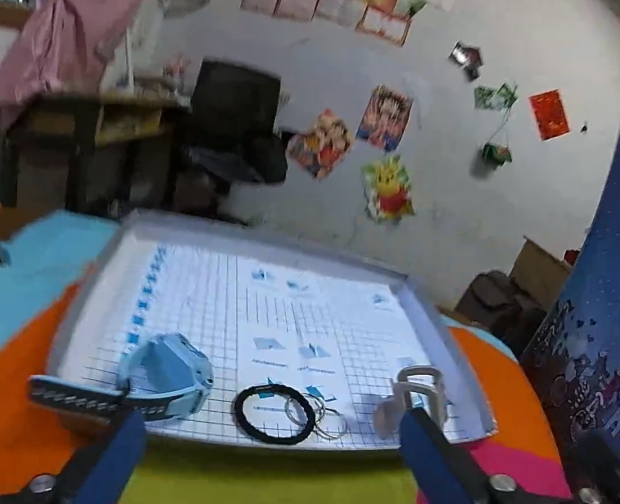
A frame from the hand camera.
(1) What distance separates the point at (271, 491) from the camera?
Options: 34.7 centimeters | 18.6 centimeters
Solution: 18.6 centimeters
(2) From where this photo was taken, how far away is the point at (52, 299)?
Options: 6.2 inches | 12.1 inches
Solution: 12.1 inches
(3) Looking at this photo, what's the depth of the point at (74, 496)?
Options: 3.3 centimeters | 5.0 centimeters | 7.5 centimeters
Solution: 5.0 centimeters
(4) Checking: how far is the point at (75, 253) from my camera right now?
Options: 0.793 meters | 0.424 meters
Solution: 0.424 meters
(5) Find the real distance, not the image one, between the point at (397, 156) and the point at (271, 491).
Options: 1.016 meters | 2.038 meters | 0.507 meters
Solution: 2.038 meters
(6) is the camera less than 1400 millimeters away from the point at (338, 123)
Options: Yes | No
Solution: No
